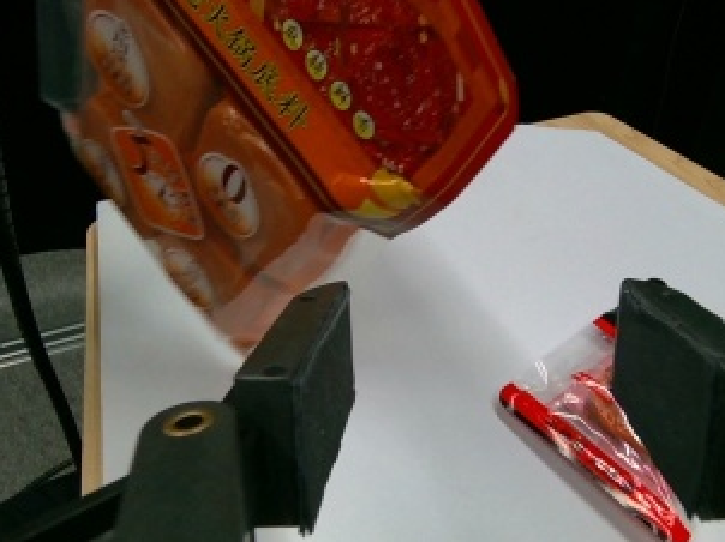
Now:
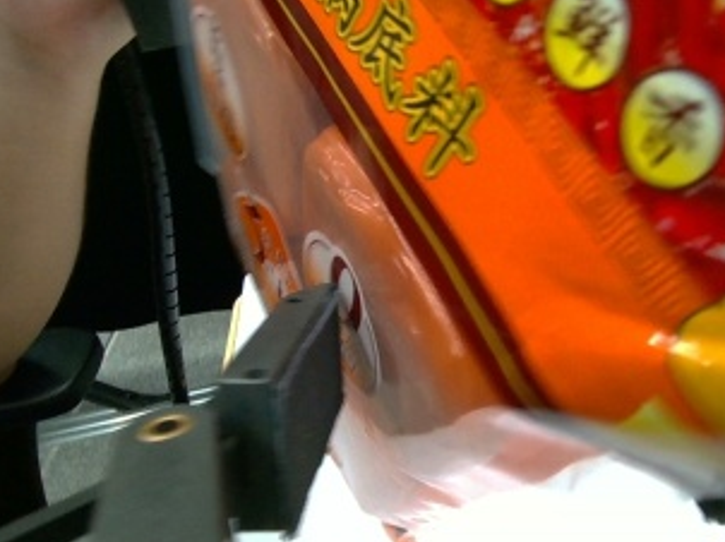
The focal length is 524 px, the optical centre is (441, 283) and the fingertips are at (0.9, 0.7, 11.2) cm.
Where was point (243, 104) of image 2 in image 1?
[146, 76]
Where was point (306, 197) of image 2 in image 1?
[205, 135]
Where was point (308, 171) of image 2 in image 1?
[211, 121]
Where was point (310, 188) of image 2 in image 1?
[212, 130]
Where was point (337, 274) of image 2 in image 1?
[227, 176]
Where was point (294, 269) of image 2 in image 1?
[184, 175]
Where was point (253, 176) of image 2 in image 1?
[147, 118]
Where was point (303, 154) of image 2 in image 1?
[207, 112]
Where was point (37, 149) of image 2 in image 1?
out of view
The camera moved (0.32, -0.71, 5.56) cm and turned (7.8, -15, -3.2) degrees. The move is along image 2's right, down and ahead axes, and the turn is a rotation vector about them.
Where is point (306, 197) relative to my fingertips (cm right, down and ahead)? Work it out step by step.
In image 1: (205, 135)
Lens distortion: small
Corrected for the turn = (205, 135) rotated by (-7.8, 15, 3.2) degrees = (366, 210)
Parallax in x = 366 − 306 = 60 px
Pixels from centre = 366 − 441 = -75 px
Depth = (focal length × move right − pixels from centre × move ahead) / parallax = (524 × 0.32 − (-75) × 5.56) / 60 = (167.68 − (-417)) / 60 = 584.68 / 60 = 9.7 cm
Right of the camera = (x − centre x) × depth / focal length = (306 − 441) × 9.7 / 524 = -2.5 cm
Down from the camera = (y − centre y) × depth / focal length = (197 − 283) × 9.7 / 524 = -1.6 cm
From the fingertips = (right, down, depth) − fingertips = (-2.5, -1.6, 9.7) − (0.9, 0.7, 11.2) = (-3.4, -2.3, -1.5) cm
Is that point where the fingertips would close? no
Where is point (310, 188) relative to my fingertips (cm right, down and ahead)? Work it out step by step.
In image 1: (212, 130)
Lens distortion: small
Corrected for the turn = (212, 130) rotated by (-7.8, 15, 3.2) degrees = (372, 206)
Parallax in x = 372 − 310 = 62 px
Pixels from centre = 372 − 441 = -69 px
Depth = (focal length × move right − pixels from centre × move ahead) / parallax = (524 × 0.32 − (-69) × 5.56) / 62 = (167.68 − (-383.64)) / 62 = 551.32 / 62 = 8.9 cm
Right of the camera = (x − centre x) × depth / focal length = (310 − 441) × 8.9 / 524 = -2.2 cm
Down from the camera = (y − centre y) × depth / focal length = (188 − 283) × 8.9 / 524 = -1.6 cm
From the fingertips = (right, down, depth) − fingertips = (-2.2, -1.6, 8.9) − (0.9, 0.7, 11.2) = (-3.1, -2.3, -2.3) cm
Is that point where the fingertips would close? no
